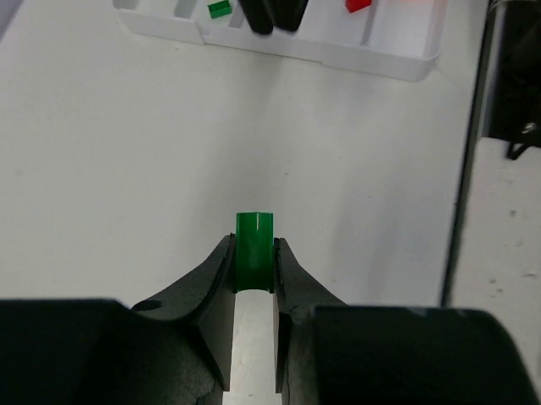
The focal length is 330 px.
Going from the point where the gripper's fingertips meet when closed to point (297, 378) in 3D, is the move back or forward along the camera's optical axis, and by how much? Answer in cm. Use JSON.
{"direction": "back", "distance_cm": 9.3}

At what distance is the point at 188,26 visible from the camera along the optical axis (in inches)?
17.22

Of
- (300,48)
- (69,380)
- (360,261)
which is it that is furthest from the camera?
(300,48)

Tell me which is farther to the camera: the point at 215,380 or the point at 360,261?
the point at 360,261

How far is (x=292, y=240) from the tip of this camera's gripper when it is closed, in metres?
0.235

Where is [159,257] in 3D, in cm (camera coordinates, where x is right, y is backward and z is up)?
(-13.1, -39.2, -6.3)

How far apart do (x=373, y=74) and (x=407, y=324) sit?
0.448 metres

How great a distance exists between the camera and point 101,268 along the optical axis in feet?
1.302

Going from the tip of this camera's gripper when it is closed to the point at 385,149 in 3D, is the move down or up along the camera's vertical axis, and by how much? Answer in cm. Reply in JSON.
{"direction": "up", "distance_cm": 8.4}

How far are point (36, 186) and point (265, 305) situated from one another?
0.340 metres

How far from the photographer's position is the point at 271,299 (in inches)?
14.42

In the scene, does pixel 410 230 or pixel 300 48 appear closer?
pixel 410 230

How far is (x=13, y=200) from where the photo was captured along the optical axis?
1.423 ft

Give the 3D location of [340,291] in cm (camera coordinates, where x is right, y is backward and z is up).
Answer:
(7.7, -36.1, -9.5)

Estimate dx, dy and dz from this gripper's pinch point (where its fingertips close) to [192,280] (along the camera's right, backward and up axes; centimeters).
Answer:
(-1.6, 5.6, -0.4)

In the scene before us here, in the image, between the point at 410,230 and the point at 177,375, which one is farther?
the point at 410,230

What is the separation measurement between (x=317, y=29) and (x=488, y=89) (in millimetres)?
230

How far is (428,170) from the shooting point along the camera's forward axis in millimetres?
385

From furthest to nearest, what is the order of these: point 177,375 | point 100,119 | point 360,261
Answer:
point 100,119
point 360,261
point 177,375

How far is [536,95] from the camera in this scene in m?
0.383

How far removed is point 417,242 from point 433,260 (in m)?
0.025

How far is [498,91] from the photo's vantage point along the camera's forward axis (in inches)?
15.41

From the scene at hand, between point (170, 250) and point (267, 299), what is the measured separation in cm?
13.0

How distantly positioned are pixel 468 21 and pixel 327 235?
345 mm

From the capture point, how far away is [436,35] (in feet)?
1.324

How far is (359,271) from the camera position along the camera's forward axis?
36.4cm

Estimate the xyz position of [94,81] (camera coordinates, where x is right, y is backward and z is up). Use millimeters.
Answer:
(-251, -470, 177)
